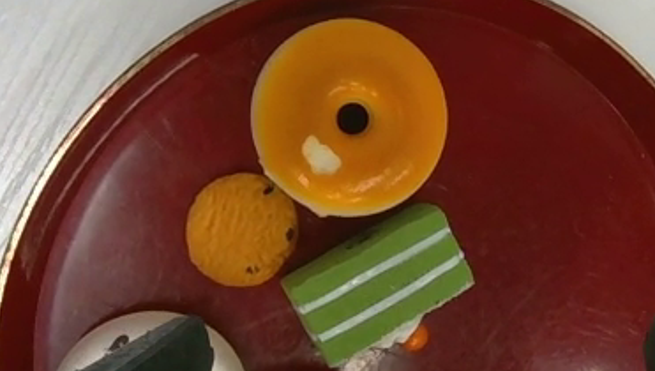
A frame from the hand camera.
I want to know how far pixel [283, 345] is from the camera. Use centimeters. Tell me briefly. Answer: It's 30.4cm away.
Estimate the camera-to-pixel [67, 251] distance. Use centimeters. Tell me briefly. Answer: About 28.9cm.
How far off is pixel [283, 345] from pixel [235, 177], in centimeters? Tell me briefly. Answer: Best guess: 6.9cm.
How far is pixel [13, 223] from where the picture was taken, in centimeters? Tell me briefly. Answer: I'd say 28.9cm.
